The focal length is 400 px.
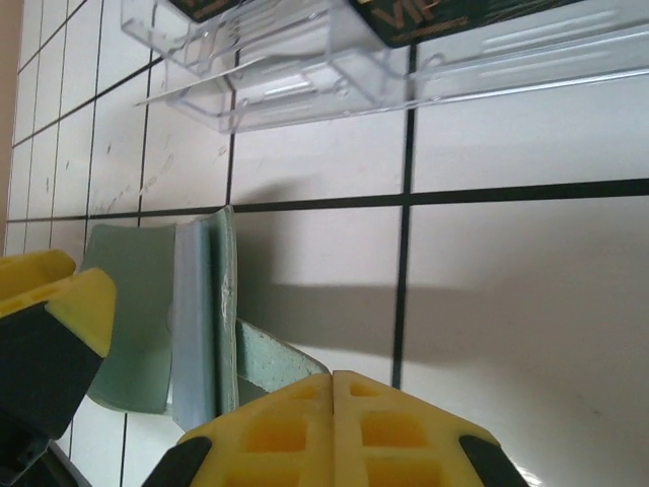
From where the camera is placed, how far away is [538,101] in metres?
0.106

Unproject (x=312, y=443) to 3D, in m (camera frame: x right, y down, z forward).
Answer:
(-0.002, 0.030, 0.062)

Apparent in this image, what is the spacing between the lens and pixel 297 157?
16.6 cm

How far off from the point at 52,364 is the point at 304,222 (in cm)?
11.4

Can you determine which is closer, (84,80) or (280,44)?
(280,44)

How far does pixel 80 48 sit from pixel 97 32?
43 mm

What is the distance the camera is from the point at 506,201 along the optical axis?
0.110m

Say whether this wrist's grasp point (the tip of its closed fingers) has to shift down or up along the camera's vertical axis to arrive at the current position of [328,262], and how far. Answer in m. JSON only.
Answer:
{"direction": "up", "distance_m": 0.029}

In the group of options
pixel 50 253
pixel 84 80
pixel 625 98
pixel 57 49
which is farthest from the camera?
pixel 57 49

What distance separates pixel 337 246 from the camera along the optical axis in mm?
149

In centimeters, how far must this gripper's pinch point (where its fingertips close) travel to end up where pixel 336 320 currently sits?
5.5

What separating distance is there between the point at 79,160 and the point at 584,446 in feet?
1.298

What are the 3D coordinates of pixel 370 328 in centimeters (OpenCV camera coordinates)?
(1.6, 2.8, 13.7)

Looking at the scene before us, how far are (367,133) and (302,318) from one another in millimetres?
74

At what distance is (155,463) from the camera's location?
231 millimetres

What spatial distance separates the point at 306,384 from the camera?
83 millimetres

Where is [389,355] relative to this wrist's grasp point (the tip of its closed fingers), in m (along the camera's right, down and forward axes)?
(0.020, 0.001, 0.038)

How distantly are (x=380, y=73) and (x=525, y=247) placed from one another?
7.7cm

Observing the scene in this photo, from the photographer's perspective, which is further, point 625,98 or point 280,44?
point 280,44

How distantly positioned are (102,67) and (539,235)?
35.3 centimetres

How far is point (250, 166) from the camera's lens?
0.187 metres

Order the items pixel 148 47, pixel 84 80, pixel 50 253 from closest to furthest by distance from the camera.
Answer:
pixel 50 253 < pixel 148 47 < pixel 84 80

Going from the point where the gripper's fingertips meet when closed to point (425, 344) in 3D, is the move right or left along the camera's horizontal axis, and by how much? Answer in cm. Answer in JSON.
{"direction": "right", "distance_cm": 2.9}

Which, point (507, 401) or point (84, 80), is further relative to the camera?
point (84, 80)

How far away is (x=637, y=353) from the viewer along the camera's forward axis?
0.089 m

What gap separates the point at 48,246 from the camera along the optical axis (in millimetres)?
400

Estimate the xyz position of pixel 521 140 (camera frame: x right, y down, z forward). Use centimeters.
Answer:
(5.4, -2.9, 10.8)
